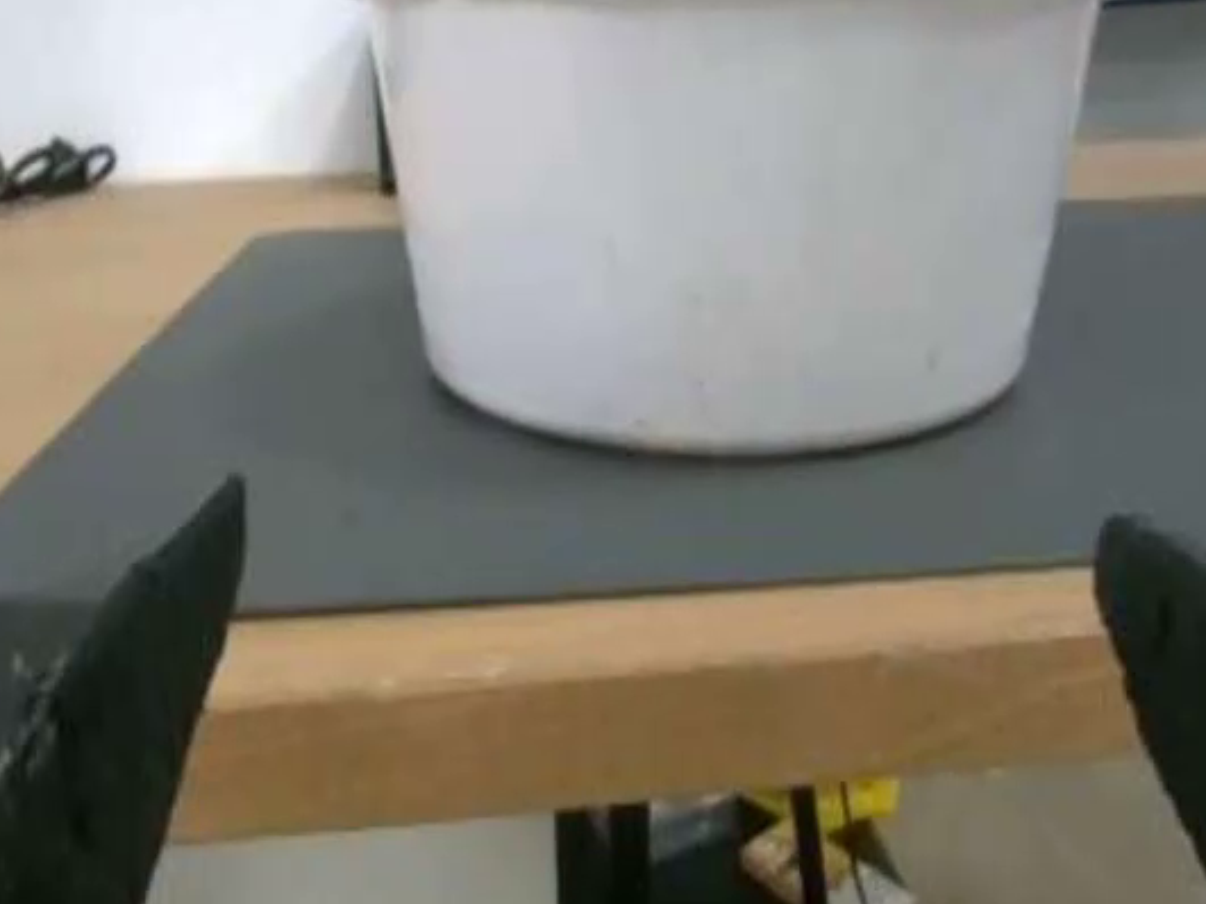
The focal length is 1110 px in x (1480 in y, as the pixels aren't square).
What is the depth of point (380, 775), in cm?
22.8
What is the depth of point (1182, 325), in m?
0.410
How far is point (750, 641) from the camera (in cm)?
23.2
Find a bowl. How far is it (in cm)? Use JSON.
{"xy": [741, 185], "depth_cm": 26.4}
